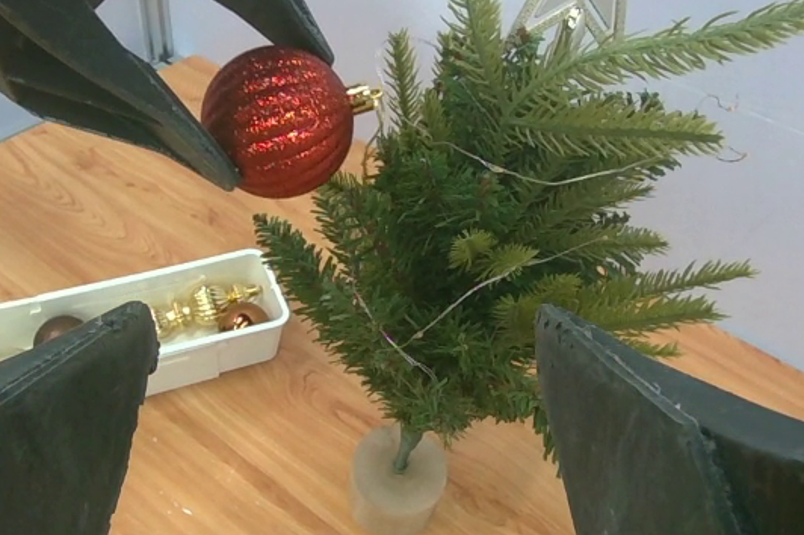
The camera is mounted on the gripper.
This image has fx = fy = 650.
Q: Would you need to subtract from the red glitter bauble's x-coordinate to reach the centre's x?
A: no
Q: With equal real widths, which would appear narrower in the image: the red glitter bauble or the shiny gold ball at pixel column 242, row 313?
A: the shiny gold ball
Q: Left or right: which direction should I push the shiny gold ball to widen its gap from the photo's centre line?
A: left
